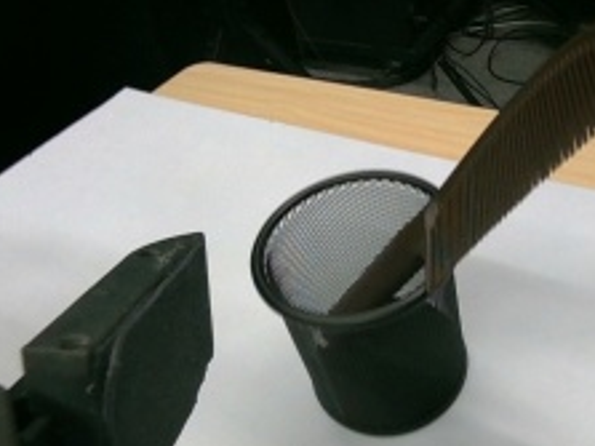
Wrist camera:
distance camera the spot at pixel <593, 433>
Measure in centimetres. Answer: About 25 centimetres
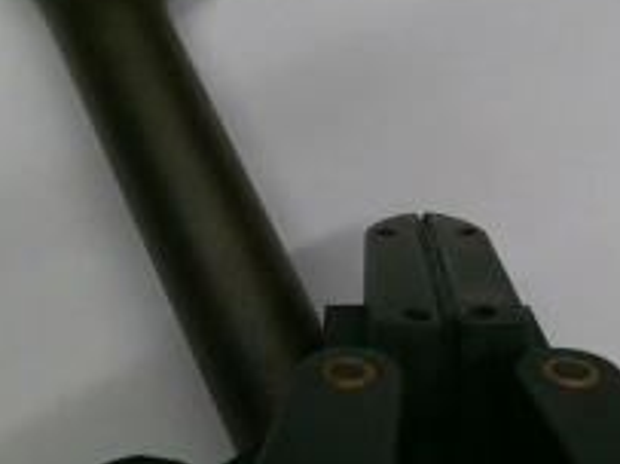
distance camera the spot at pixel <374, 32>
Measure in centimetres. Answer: About 13 centimetres
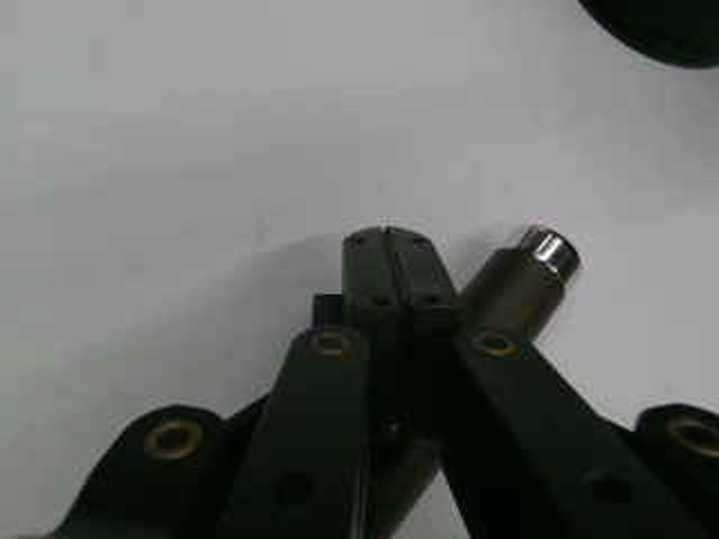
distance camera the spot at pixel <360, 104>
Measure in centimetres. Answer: About 13 centimetres
